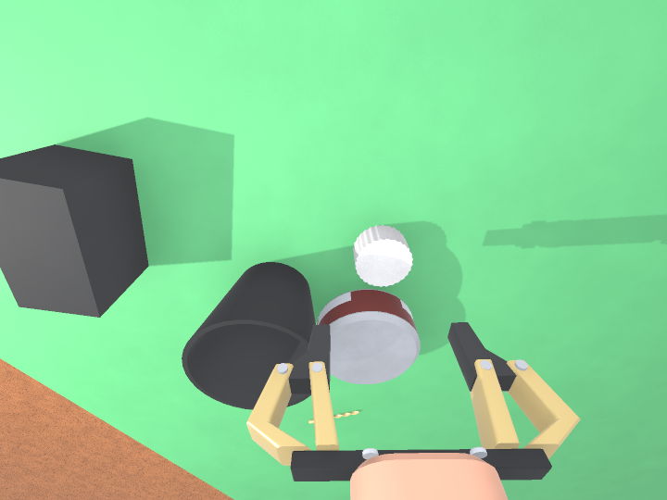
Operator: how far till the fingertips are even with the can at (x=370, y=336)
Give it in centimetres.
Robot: 4.6
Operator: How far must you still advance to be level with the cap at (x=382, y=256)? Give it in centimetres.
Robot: 6.2
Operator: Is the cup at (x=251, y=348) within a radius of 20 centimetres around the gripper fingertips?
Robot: yes
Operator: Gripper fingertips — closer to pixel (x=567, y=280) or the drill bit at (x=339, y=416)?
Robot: pixel (x=567, y=280)
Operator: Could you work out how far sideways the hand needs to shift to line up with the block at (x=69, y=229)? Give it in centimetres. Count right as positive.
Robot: -16.5
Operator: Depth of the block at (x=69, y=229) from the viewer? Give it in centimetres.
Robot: 15.0
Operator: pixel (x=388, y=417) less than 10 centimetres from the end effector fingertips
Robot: no
